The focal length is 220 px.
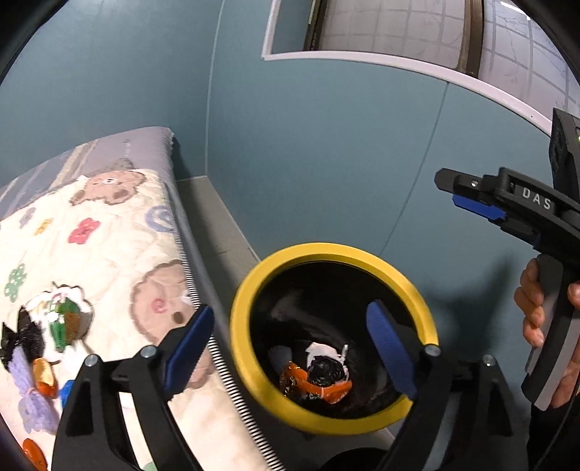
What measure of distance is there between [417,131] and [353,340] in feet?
1.376

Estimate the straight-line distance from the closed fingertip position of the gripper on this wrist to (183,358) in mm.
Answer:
71

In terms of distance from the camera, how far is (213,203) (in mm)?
1363

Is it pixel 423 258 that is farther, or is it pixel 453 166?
pixel 423 258

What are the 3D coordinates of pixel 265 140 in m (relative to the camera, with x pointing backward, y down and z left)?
(-0.745, -0.384, 0.090)

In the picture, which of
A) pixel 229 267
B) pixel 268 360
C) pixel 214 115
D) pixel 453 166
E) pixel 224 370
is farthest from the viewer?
pixel 214 115

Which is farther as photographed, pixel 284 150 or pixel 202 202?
pixel 202 202

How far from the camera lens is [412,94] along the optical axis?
0.912ft

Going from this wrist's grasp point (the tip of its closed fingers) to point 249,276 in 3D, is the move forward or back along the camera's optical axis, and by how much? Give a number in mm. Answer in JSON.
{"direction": "forward", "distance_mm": 144}

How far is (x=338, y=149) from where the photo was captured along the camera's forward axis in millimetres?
473

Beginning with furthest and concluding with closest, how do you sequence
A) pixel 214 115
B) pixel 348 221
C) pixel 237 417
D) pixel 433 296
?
pixel 214 115, pixel 348 221, pixel 433 296, pixel 237 417

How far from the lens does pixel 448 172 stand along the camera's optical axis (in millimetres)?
137

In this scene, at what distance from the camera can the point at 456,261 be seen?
30.3 centimetres

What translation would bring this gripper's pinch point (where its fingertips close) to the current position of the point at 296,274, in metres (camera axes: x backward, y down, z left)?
(-0.207, 0.008, -0.010)

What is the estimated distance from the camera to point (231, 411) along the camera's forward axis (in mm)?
173

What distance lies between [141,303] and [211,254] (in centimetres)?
82.7

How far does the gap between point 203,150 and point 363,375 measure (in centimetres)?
168.6

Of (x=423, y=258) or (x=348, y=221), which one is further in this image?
(x=348, y=221)

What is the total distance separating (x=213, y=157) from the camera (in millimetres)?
1380

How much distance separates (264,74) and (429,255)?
2.569 ft

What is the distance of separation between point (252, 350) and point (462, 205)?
26.9 centimetres

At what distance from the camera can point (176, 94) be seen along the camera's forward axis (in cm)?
108.5

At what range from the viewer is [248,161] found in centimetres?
90.8

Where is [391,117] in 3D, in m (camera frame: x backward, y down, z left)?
(-0.334, -0.239, -0.189)

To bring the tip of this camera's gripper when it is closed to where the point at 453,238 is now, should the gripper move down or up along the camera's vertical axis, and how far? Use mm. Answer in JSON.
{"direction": "up", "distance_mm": 48}

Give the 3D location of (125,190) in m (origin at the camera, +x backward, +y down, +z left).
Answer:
(-0.414, -0.132, 0.391)

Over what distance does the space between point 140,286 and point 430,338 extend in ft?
1.336
